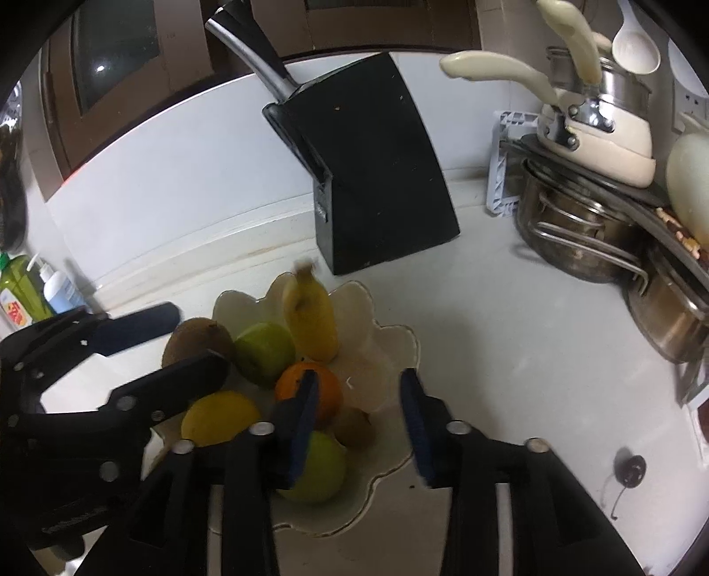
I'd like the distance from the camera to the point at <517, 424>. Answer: approximately 16.8 cm
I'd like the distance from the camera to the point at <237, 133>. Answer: approximately 26.3 cm
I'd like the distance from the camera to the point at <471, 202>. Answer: approximately 39.2 cm
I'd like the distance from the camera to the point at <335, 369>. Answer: approximately 20.1 cm
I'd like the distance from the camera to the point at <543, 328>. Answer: approximately 22.3 cm
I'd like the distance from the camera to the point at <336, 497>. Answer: approximately 12.4 cm
